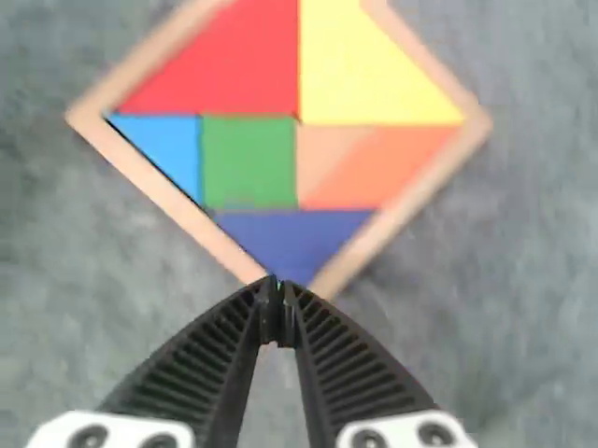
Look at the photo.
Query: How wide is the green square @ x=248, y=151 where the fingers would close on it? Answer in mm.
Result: 34 mm
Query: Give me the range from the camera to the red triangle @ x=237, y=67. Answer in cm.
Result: 15.9 cm
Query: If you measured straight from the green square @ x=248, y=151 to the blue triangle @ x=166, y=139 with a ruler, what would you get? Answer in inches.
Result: 1.2 in
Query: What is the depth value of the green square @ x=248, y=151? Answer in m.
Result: 0.160 m
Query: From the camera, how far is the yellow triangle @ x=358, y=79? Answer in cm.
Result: 16.3 cm
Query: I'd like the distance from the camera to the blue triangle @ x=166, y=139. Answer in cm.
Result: 15.5 cm
